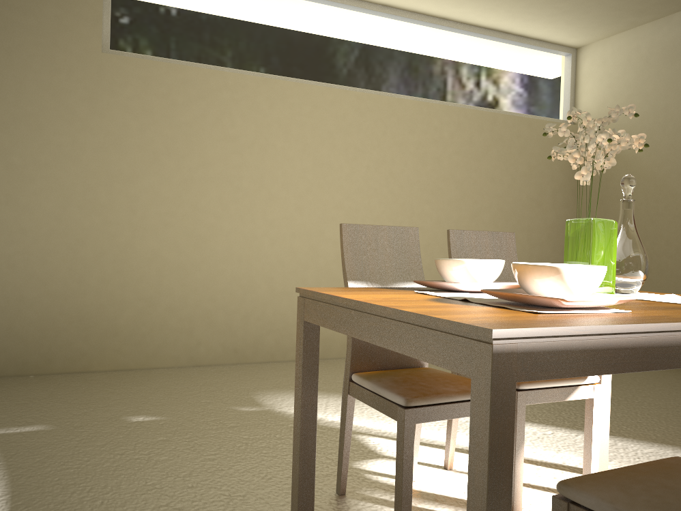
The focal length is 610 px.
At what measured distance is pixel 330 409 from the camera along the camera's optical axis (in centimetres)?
343

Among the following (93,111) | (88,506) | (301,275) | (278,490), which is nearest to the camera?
(88,506)

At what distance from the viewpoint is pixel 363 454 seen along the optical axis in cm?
272

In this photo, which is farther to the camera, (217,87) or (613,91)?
(613,91)

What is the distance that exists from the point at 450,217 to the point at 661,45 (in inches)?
92.2

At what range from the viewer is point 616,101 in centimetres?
567

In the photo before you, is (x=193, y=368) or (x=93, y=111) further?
(x=193, y=368)

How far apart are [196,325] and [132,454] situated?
1890 mm

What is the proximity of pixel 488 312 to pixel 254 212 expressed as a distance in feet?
11.2

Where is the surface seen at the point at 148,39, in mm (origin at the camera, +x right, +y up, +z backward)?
(-1394, 1569, -4382)

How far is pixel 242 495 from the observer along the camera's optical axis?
2230mm

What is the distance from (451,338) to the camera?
1.22 meters

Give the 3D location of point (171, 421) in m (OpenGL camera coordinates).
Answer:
(-0.87, -0.85, -3.12)

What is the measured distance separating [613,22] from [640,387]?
10.6 feet

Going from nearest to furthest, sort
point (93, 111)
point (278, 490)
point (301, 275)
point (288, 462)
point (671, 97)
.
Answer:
1. point (278, 490)
2. point (288, 462)
3. point (93, 111)
4. point (301, 275)
5. point (671, 97)

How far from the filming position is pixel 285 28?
482 centimetres

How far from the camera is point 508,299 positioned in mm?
1561

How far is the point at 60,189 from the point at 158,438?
2.06m

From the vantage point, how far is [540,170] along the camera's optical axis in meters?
5.83

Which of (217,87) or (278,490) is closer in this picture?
(278,490)

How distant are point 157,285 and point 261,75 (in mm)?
1808

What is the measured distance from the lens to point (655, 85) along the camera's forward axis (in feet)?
17.4

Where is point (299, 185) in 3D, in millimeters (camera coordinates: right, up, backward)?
(-327, 557, -4789)
